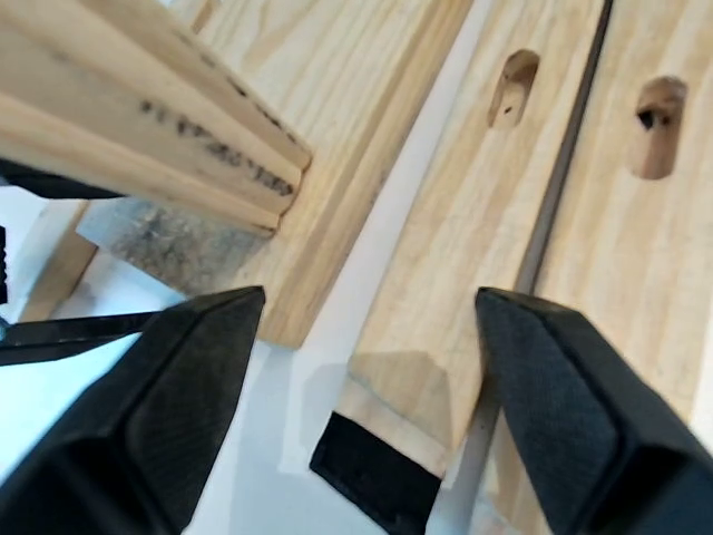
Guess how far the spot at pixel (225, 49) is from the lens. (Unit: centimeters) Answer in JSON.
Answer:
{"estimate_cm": 18.7}
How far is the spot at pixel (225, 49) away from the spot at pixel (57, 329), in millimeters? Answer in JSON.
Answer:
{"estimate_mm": 164}
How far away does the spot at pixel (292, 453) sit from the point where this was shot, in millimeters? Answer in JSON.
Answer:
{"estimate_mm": 128}
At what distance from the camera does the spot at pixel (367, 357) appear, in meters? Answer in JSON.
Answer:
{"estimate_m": 0.108}
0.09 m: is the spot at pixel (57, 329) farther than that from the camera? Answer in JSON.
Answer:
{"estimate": true}
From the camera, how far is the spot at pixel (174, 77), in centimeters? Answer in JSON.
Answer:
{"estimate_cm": 8.6}
